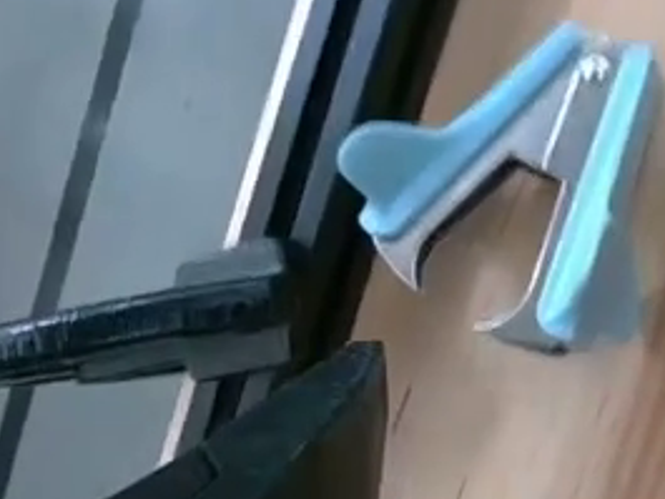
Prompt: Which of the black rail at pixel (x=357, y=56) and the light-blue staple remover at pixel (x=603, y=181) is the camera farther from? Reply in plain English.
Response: It would be the black rail.

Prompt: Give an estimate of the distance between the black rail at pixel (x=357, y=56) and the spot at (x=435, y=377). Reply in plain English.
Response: Close to 2.6 inches.

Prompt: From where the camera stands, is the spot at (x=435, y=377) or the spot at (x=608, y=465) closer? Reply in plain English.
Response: The spot at (x=608, y=465) is closer.

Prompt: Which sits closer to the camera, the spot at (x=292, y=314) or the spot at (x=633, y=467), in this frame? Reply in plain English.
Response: the spot at (x=633, y=467)

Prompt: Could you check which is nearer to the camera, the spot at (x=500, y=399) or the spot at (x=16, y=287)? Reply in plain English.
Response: Looks like the spot at (x=500, y=399).

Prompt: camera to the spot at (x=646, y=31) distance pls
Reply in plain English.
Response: 5.4 inches.

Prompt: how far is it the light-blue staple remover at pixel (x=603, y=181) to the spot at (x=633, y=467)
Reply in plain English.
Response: Around 2.1 inches.

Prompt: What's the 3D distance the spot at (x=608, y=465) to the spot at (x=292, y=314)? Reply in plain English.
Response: 2.6 inches

